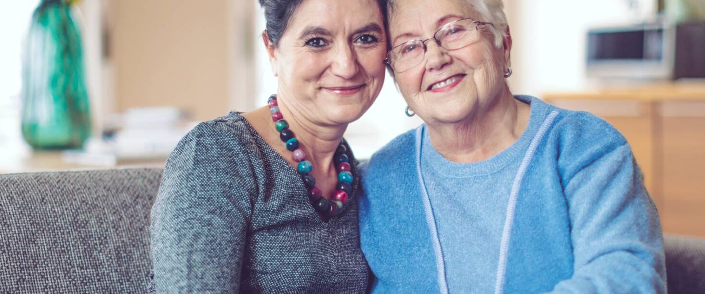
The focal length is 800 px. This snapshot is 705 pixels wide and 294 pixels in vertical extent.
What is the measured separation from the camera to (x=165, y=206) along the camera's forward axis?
4.00 ft

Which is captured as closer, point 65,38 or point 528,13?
point 65,38

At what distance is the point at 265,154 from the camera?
4.43 ft

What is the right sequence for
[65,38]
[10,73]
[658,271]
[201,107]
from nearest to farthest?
[658,271]
[65,38]
[10,73]
[201,107]

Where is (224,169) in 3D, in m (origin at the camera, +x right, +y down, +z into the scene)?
(-0.20, 0.04, 1.26)

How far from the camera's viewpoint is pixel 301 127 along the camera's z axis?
4.76 feet

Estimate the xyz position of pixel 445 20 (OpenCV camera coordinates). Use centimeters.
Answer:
(17, -22, 142)

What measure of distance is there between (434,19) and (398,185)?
32 cm

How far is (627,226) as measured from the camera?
123 centimetres

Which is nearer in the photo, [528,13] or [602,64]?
[602,64]

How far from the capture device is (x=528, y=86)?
5.48 metres

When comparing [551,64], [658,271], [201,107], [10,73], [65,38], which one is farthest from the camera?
[551,64]

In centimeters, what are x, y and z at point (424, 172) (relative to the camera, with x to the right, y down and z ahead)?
(14, 5, 151)

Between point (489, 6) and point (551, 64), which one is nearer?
point (489, 6)

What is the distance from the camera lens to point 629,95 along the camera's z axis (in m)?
3.86

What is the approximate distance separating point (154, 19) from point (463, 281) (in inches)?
117

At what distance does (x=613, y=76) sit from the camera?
14.2ft

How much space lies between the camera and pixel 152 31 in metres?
3.97

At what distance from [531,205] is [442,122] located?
8.6 inches

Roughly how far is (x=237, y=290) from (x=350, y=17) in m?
0.49

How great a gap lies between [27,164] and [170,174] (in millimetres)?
1093

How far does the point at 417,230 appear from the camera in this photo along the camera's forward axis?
1452 mm

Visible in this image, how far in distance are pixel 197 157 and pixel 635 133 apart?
3.06m
